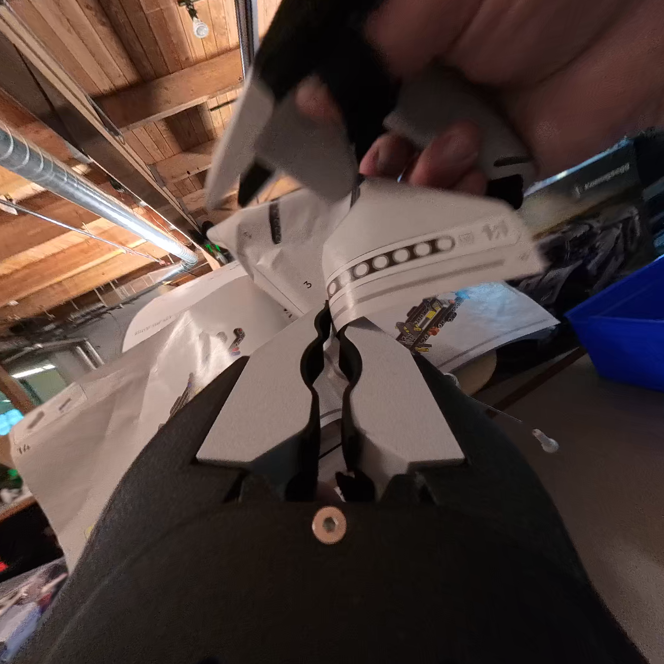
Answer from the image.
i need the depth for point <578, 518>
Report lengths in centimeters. 25.0 centimeters
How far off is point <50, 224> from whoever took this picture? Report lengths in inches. 142.1 inches
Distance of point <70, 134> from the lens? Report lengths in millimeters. 1653 millimeters
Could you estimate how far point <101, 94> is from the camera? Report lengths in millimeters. 2592 millimeters
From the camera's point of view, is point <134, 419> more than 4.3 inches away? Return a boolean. true
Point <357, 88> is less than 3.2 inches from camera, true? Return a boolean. false
